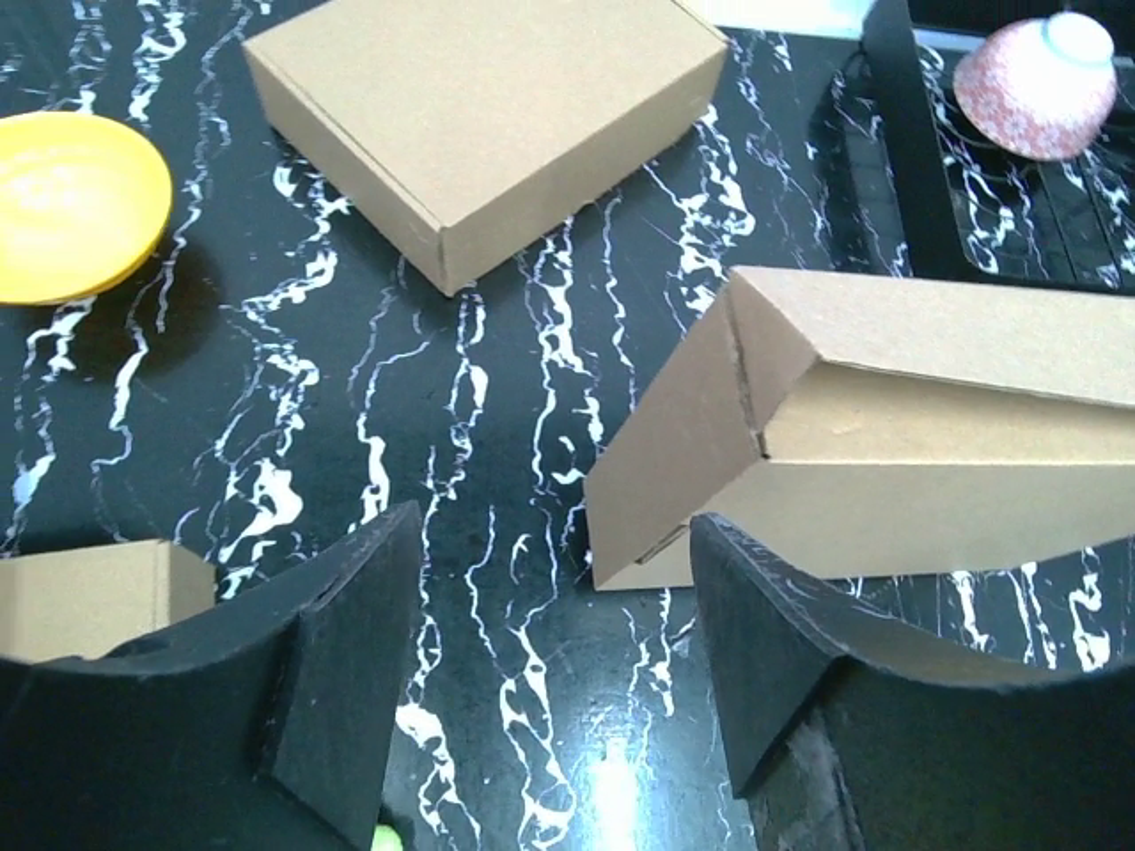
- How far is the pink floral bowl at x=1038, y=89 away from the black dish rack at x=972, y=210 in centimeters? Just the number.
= 8.8
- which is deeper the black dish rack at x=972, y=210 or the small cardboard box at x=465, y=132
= black dish rack
